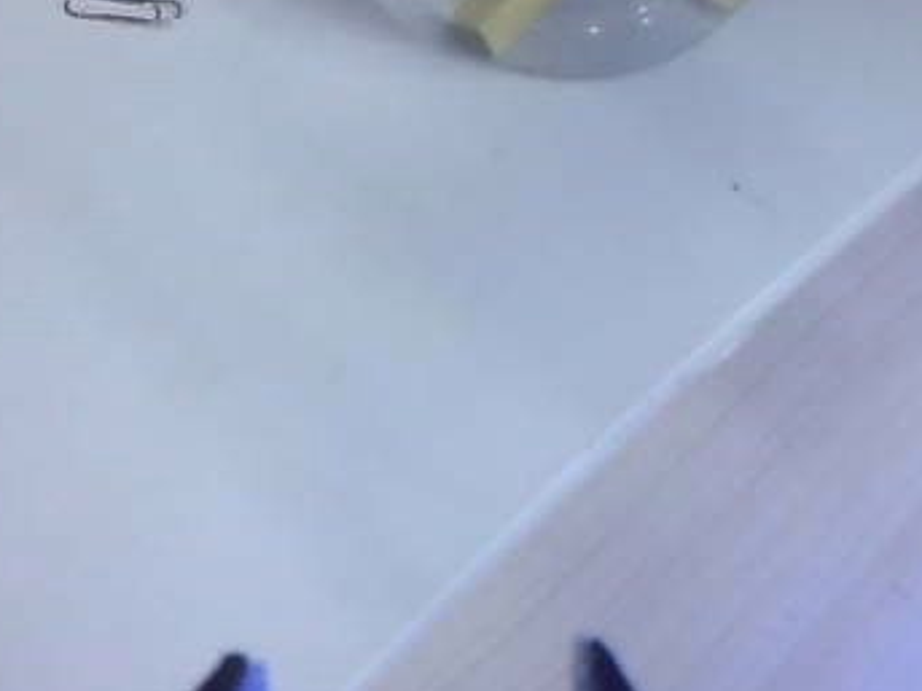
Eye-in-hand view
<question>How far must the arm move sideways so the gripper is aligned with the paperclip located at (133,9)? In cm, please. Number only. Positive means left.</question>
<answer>9.1</answer>
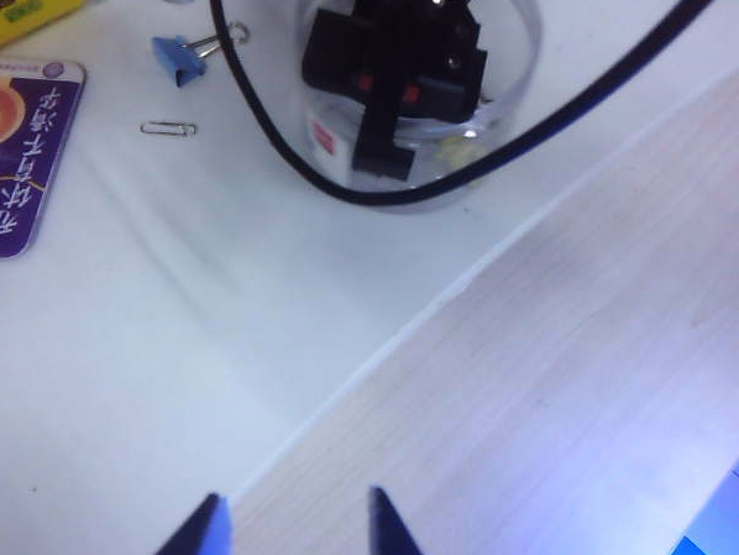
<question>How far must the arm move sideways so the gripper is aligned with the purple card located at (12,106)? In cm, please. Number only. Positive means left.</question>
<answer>16.1</answer>
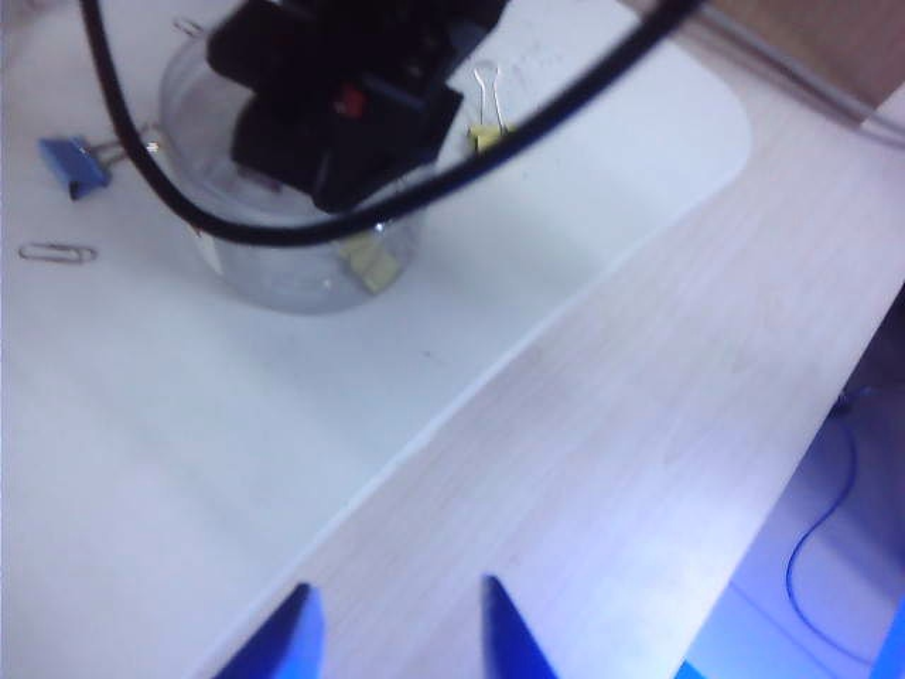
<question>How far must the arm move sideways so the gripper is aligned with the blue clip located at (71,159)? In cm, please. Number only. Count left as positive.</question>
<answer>15.5</answer>
